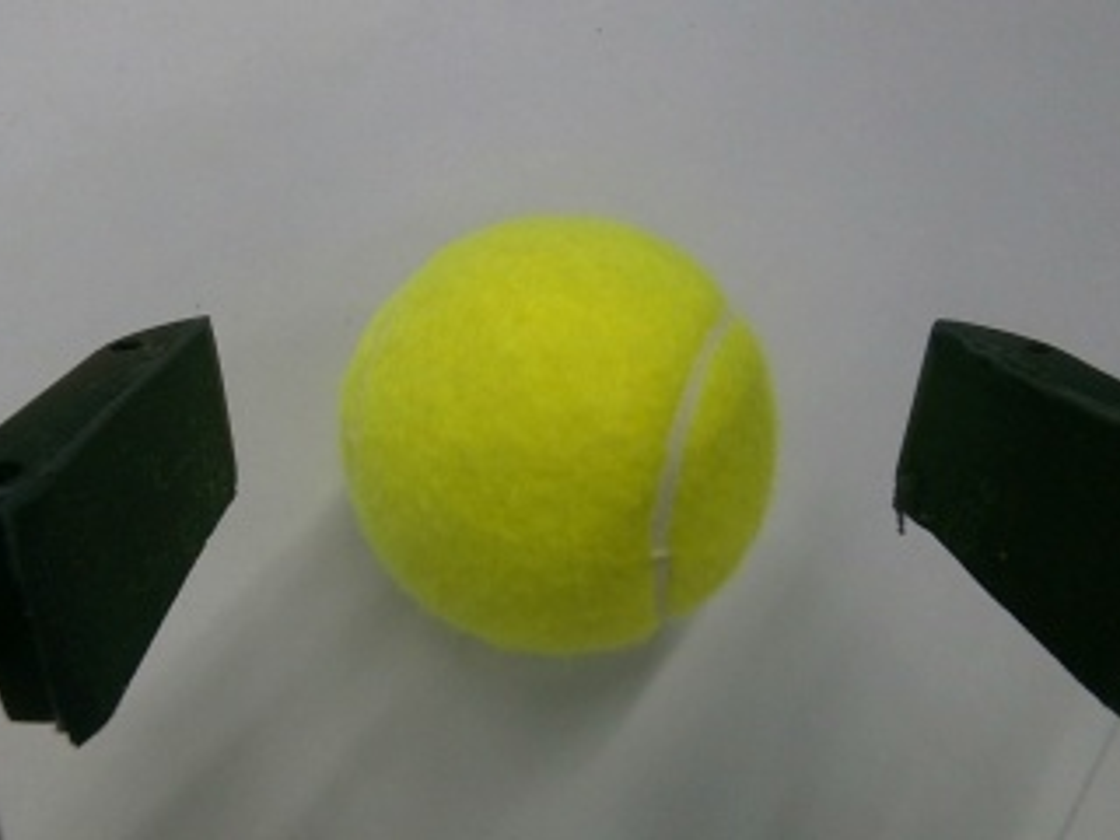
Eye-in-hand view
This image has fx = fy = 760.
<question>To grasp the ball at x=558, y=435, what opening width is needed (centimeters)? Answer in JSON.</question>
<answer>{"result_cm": 5.9}</answer>
